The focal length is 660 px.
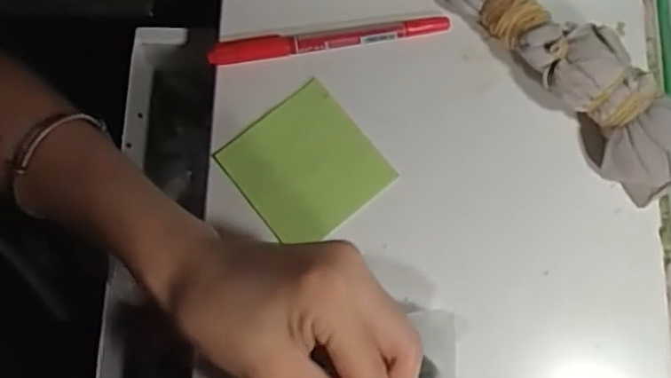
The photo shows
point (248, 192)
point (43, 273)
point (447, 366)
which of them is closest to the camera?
point (447, 366)

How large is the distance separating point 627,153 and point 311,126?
0.562ft

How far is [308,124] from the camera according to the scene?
14.93 inches

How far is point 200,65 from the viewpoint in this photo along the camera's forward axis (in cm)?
47.2

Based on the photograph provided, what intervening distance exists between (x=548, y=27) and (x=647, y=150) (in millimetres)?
82

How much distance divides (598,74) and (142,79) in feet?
0.967

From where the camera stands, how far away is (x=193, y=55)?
1.546 ft

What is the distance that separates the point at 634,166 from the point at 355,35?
171 millimetres

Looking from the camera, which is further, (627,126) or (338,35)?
(338,35)

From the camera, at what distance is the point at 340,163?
0.374m

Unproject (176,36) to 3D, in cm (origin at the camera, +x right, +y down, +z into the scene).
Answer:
(-10.8, -10.3, 44.3)

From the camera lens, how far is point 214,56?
38.2 cm

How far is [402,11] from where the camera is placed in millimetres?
396

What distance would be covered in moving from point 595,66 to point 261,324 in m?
0.221

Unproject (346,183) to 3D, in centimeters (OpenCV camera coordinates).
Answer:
(0.6, -0.3, 37.2)

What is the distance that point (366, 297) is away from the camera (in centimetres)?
25.9

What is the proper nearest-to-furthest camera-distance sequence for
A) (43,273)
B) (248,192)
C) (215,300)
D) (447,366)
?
(215,300)
(447,366)
(248,192)
(43,273)

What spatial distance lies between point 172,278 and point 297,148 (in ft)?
0.432

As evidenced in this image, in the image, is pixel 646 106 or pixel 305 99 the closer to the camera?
pixel 646 106

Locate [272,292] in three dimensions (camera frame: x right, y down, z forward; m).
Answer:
(-0.024, 0.039, 0.248)

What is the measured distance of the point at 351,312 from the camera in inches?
9.75

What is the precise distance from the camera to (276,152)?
0.375m

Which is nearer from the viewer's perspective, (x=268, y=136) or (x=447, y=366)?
(x=447, y=366)
